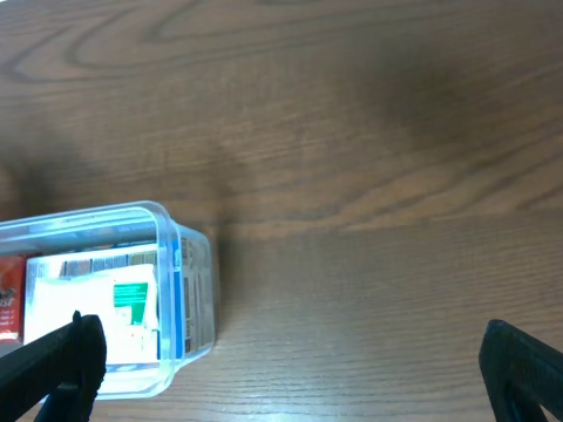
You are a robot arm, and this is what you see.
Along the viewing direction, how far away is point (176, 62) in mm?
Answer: 410 mm
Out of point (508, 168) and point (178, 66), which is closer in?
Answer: point (508, 168)
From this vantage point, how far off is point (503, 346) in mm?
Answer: 84 mm
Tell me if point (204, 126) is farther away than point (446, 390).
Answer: yes
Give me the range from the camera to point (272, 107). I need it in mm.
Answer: 373 mm
